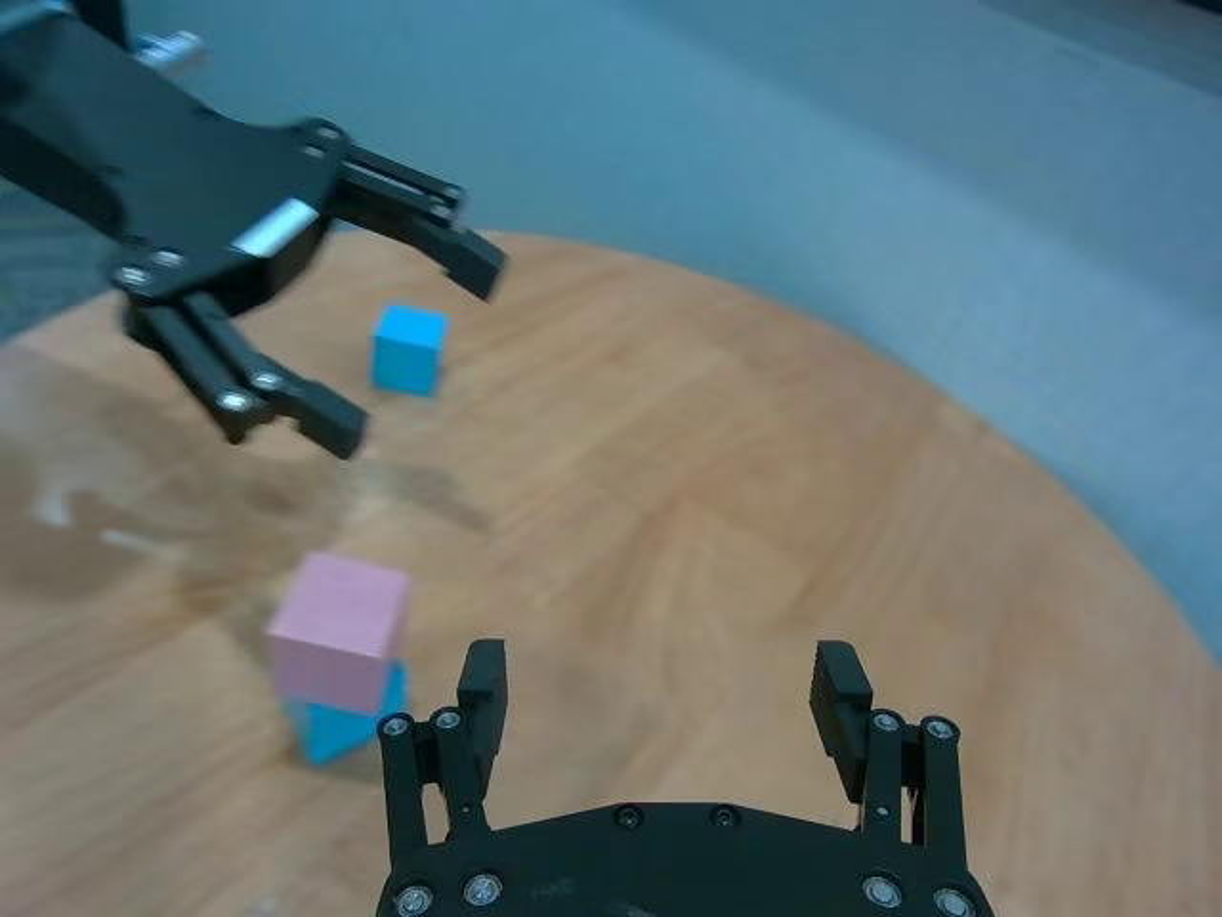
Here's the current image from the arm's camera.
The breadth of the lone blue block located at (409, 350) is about 33 millimeters.
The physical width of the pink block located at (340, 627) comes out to 32 millimeters.
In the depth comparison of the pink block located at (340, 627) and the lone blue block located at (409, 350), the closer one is the pink block.
